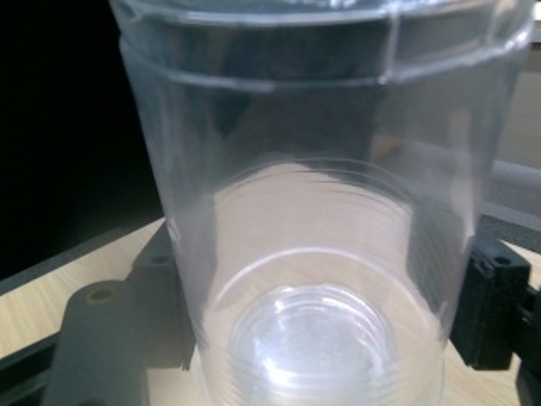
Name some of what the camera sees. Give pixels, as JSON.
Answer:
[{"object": "top cup", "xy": [320, 210]}]

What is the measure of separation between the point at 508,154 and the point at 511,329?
66.92 inches

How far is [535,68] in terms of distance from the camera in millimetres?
1275

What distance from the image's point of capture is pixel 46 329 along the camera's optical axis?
372mm

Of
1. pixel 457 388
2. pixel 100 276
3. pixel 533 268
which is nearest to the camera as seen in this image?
pixel 457 388

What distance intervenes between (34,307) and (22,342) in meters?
0.050

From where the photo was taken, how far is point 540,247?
142.9 centimetres

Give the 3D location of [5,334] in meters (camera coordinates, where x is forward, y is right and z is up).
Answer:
(0.372, -0.264, -0.131)

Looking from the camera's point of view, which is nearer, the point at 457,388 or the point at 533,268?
the point at 457,388

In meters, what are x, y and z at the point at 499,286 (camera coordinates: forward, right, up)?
(0.070, 0.045, -0.016)

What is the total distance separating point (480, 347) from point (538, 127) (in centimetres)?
163.1

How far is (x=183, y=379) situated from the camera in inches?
12.01

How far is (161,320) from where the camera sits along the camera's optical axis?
0.076 meters

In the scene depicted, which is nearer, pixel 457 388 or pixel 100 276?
pixel 457 388

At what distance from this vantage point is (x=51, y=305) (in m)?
0.401

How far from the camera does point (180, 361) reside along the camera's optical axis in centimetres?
8.0

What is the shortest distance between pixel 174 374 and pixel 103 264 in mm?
200

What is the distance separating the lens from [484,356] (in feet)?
0.246
